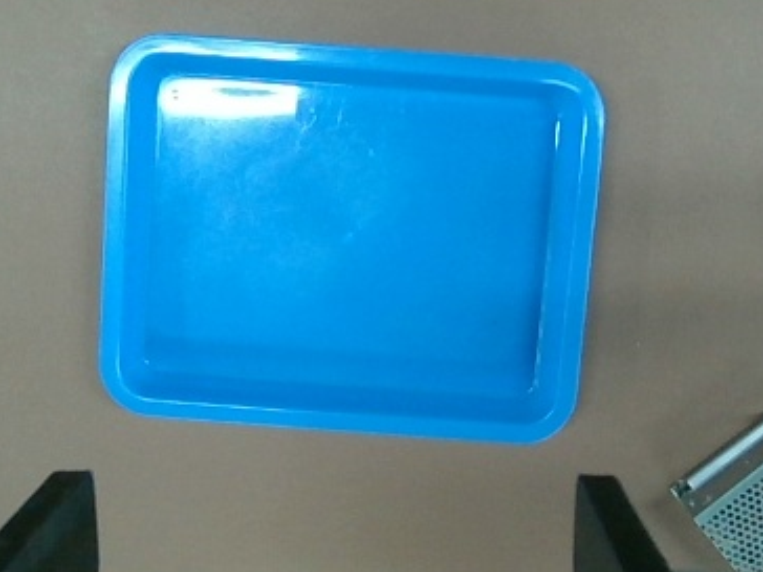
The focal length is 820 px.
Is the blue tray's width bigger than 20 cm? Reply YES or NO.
YES
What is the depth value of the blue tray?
roughly 58.5 cm
